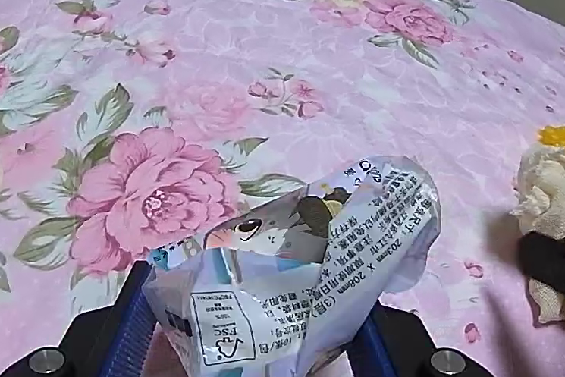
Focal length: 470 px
Input: Could you tell me whether the white printed wrapper would fit into a gap 0.6 inches wide?
Output: No.
Input: How much distance lies between the pink floral cloth near (122, 92) and the white printed wrapper near (257, 300), point to point? No need to be exact.
Output: About 7 inches.
Input: Which has the larger depth value, the white printed wrapper or the pink floral cloth?
Output: The pink floral cloth.
